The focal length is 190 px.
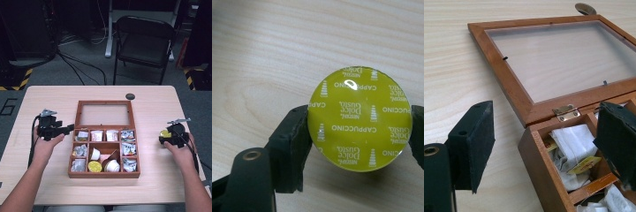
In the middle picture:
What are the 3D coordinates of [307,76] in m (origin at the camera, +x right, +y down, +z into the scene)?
(-0.007, -0.022, 0.146)

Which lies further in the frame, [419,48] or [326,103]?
[419,48]

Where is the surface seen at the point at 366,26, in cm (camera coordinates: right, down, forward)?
(4.0, -6.6, 15.5)

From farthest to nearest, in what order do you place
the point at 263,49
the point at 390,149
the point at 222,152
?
1. the point at 263,49
2. the point at 222,152
3. the point at 390,149

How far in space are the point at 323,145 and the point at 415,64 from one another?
102 millimetres

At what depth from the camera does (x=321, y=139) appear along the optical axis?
87 mm

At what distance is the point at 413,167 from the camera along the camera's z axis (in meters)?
0.116

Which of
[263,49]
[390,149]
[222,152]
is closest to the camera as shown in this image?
[390,149]

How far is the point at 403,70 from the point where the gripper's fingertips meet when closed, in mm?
59

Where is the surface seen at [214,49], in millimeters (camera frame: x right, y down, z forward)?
(-81, -44, 163)

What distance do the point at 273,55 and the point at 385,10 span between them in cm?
10.2

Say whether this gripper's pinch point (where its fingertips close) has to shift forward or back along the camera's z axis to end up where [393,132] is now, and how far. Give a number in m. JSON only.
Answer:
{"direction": "back", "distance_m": 0.029}

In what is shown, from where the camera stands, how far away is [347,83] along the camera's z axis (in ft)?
0.274

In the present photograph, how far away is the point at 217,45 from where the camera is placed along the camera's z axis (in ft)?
0.538

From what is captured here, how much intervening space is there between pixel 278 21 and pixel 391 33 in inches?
3.71

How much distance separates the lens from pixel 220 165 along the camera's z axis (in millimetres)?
133

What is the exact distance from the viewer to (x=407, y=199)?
0.110m

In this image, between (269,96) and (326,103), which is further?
(269,96)

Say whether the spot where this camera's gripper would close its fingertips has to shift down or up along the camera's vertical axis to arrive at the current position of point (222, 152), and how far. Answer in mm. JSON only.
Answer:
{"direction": "down", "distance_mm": 24}

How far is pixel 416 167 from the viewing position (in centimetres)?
11.5

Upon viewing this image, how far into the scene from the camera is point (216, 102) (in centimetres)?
14.8

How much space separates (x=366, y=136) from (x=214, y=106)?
0.115 metres

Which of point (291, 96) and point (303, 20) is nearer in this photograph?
point (291, 96)

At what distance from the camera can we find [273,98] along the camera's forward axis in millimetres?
144

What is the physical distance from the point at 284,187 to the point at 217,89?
10.9 cm

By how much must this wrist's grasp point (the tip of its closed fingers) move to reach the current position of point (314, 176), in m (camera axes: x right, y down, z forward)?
(-0.025, 0.038, 0.012)

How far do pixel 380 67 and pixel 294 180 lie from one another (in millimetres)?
106
